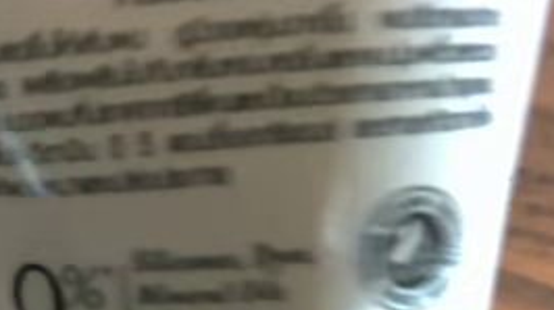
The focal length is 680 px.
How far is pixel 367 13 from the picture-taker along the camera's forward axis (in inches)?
2.16

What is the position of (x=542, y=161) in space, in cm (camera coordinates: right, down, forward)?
(3.9, 0.1, 10.7)

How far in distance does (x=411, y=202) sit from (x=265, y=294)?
0.57 inches

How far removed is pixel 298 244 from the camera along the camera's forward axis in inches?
2.18

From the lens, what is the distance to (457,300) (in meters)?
0.064

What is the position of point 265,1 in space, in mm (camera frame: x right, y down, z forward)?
(-1, -11, 53)

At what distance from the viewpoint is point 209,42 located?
0.174ft

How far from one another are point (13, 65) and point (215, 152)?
18 millimetres

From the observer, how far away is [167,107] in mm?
53

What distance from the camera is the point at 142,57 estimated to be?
2.08 inches

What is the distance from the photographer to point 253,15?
5.3 cm

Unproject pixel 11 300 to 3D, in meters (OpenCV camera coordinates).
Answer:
(-0.026, 0.014, 0.062)

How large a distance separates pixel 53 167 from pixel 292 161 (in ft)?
0.066

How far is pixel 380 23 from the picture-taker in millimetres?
55

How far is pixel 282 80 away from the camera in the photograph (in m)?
0.054

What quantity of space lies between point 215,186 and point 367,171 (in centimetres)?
1.2
